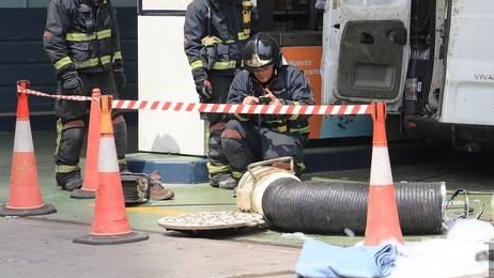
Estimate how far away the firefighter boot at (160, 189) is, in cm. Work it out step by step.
Edge pixels: (156, 171), (156, 201)
Actual span ≈ 23.9 cm
Span in the image = 201 - 171 = 30 px
Focal length ≈ 1380 px
Distance from the camera = focal length × actual span / span in the image = 1380 × 23.9 / 30 = 1099.4 cm
